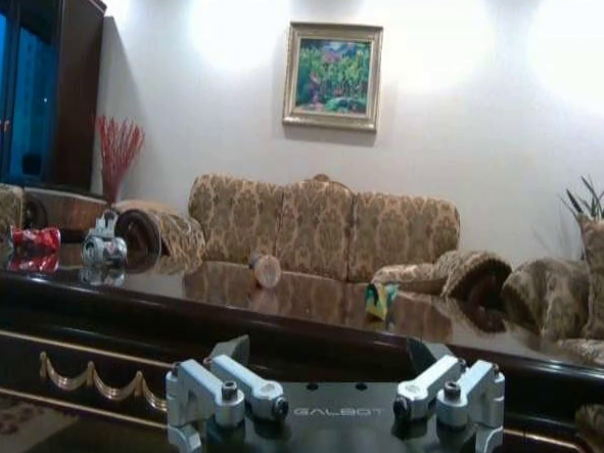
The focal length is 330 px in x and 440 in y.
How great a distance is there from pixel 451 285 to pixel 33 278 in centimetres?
159.2

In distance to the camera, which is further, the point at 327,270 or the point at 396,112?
the point at 396,112

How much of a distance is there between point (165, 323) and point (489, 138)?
2576mm

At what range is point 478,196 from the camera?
245.9 centimetres

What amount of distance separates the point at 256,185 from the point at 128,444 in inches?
62.95

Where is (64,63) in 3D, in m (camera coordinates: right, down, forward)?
(-1.916, -0.983, 2.732)

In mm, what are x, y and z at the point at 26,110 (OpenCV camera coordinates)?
(-2246, -703, 2756)

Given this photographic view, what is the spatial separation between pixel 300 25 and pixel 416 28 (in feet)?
3.03

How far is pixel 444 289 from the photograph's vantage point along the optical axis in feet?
5.43

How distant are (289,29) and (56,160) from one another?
205.3 centimetres

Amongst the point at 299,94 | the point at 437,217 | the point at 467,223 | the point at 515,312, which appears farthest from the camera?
the point at 299,94

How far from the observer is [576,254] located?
2.29 metres

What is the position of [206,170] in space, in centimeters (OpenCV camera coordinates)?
(-81.2, -35.9, 285.4)

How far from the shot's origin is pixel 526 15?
2.46 m

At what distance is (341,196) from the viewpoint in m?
2.39

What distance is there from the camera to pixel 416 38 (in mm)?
2600

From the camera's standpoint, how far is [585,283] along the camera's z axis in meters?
1.23

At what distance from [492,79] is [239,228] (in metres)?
2.08

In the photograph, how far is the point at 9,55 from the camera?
2.79m

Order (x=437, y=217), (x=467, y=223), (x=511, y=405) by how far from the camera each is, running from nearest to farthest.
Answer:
(x=511, y=405), (x=437, y=217), (x=467, y=223)

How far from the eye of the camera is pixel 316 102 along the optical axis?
107.17 inches

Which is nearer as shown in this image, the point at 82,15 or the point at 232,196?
the point at 232,196

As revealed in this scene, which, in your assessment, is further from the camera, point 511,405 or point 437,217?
point 437,217
